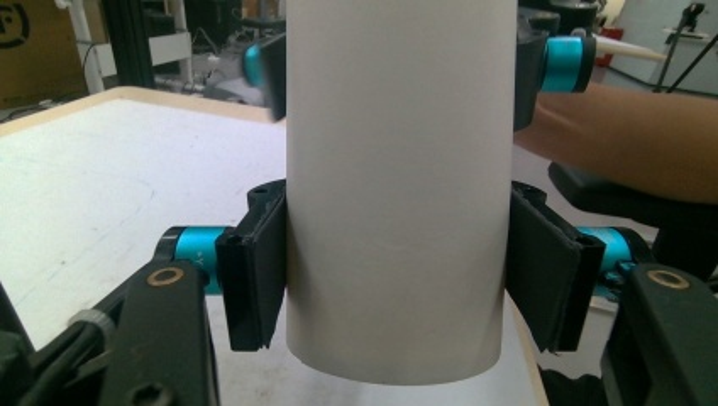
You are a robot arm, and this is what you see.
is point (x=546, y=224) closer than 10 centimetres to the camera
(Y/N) Y
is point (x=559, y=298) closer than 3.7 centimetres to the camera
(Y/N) N
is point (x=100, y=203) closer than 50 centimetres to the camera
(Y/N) Y
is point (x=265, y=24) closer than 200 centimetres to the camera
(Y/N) N
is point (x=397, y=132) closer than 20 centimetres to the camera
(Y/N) Y
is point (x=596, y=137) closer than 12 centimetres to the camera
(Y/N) N
